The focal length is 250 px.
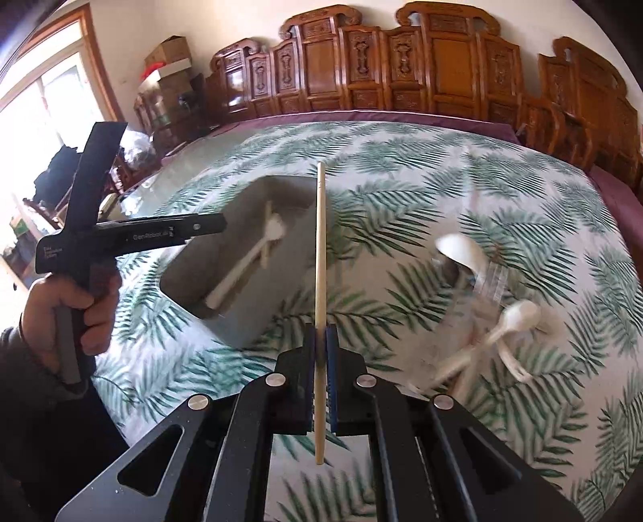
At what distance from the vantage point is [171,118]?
1.365 meters

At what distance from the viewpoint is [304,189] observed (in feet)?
1.001

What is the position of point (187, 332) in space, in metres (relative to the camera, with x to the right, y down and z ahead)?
(-0.145, 0.068, 0.238)

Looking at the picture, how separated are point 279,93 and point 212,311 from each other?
153.4 cm

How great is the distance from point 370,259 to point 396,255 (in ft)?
0.094

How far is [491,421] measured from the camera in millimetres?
128

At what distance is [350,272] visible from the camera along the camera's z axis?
25.1 cm

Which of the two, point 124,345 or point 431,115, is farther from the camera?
point 431,115

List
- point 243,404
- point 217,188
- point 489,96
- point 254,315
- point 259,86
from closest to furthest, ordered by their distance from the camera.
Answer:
point 243,404, point 254,315, point 217,188, point 489,96, point 259,86

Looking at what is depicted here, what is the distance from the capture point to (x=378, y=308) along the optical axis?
0.217m

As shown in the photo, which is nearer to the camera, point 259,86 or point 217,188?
point 217,188

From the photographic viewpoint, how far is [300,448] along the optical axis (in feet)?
0.489

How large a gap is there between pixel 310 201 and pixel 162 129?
1786mm

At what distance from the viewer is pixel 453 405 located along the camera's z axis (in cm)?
6.3

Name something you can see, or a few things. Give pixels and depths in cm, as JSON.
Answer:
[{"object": "fork", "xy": [244, 263], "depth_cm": 27.1}]

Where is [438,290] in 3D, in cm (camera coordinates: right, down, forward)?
(11.2, 1.8, 21.6)

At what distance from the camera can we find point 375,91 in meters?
0.994

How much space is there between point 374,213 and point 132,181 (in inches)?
67.54
